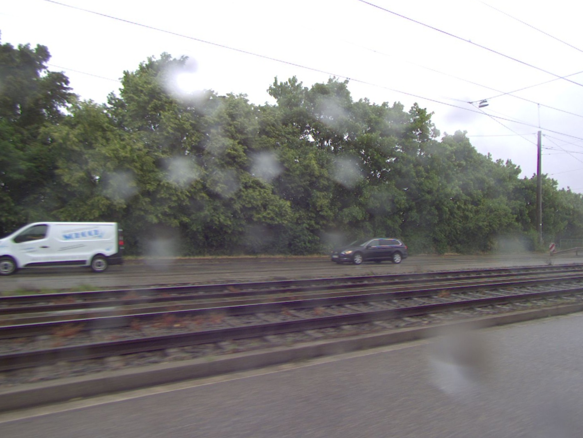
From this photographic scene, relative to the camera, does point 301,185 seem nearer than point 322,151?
Yes

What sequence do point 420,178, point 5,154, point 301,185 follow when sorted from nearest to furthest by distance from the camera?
1. point 5,154
2. point 301,185
3. point 420,178

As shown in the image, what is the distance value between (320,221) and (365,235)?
4.13 m

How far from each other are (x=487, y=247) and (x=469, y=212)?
4.29 metres

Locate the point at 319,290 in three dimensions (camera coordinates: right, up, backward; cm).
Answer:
(60, -148, -875)

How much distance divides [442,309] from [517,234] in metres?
40.4

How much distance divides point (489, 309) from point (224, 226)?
20.3 meters

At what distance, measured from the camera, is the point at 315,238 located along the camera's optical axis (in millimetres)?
29369

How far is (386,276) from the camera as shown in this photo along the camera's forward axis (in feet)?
37.1

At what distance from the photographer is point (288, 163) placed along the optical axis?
1087 inches

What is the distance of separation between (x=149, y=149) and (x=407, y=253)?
16.4m

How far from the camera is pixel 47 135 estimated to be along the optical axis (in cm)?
2324

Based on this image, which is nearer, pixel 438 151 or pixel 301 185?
pixel 301 185

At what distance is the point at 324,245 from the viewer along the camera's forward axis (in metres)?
29.2

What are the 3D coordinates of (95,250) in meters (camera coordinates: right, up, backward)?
(-7.70, -1.17, -15.52)

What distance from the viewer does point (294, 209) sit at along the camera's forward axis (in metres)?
27.5

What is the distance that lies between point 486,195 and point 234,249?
87.9 ft

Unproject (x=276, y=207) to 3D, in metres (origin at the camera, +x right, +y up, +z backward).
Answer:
(-1.00, 0.70, -25.98)

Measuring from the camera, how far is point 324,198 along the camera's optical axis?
28737 millimetres

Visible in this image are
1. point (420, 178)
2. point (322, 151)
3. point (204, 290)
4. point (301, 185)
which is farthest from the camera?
point (420, 178)

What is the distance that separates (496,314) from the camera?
6.92 m

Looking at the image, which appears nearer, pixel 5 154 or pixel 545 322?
pixel 545 322

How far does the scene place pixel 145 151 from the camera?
22.2 meters
